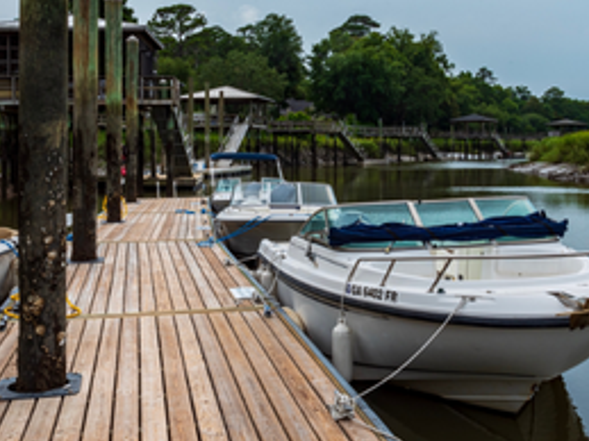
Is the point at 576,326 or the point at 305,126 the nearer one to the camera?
the point at 576,326

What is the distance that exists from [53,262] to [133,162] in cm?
1525

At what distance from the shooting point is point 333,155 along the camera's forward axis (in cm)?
5886

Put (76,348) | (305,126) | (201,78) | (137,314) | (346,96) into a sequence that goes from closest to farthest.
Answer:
(76,348) < (137,314) < (305,126) < (201,78) < (346,96)

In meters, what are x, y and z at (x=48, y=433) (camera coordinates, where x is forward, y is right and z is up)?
(4.11, -1.32, -1.14)

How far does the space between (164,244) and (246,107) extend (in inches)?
1445

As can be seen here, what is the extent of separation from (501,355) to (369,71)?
7246 centimetres

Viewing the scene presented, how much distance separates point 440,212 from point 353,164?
170 feet

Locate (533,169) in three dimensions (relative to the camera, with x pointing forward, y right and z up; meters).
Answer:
(54.52, 17.32, 3.76)

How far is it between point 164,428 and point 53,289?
1.11m

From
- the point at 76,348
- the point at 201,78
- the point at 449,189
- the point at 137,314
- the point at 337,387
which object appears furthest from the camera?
the point at 201,78

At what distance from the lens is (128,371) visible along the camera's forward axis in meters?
5.25

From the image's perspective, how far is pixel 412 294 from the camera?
19.7ft

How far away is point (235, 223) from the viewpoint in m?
12.7

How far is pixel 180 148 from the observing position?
27571mm

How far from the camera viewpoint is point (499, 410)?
6.46 m

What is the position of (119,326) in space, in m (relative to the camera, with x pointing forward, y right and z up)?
(6.53, -1.51, -0.90)

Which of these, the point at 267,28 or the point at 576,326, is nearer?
the point at 576,326

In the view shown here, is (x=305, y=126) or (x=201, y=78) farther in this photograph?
(x=201, y=78)

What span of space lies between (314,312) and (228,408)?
9.08 ft

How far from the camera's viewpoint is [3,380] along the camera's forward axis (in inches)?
194

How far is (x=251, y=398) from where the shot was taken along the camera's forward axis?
15.4 feet

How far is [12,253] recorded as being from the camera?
30.1ft
